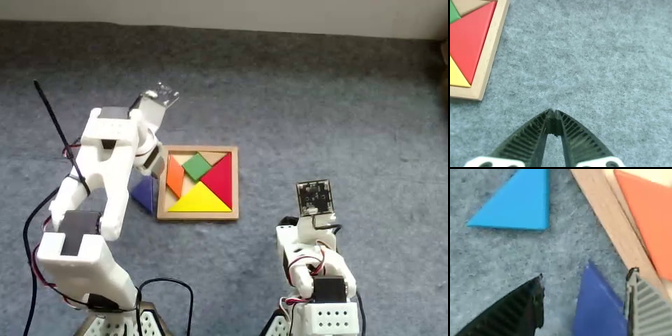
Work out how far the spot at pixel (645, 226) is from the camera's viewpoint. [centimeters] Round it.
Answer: The depth is 13 centimetres.
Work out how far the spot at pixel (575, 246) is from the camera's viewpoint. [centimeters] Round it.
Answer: The depth is 14 centimetres.
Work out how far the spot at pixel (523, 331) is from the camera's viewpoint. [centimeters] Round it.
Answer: The depth is 11 centimetres.
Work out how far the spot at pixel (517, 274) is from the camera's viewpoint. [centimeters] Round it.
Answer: The depth is 15 centimetres.
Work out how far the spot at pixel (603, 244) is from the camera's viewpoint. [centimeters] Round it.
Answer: The depth is 14 centimetres.
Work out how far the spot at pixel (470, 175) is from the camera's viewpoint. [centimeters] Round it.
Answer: The depth is 14 centimetres.
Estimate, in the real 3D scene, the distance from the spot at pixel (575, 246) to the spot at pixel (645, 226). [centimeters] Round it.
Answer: It's about 3 centimetres.
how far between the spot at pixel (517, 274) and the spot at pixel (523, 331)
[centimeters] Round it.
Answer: 5 centimetres
